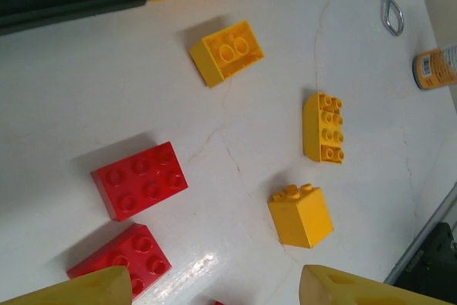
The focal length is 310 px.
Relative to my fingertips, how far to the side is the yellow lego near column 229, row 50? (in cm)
right: 1.1 cm
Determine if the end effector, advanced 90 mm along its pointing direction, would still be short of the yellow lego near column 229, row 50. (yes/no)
yes
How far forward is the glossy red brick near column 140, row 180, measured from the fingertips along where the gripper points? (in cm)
approx. 8.6 cm
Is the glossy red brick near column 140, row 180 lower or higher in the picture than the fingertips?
higher
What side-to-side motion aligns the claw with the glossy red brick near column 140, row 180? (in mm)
left: 42 mm
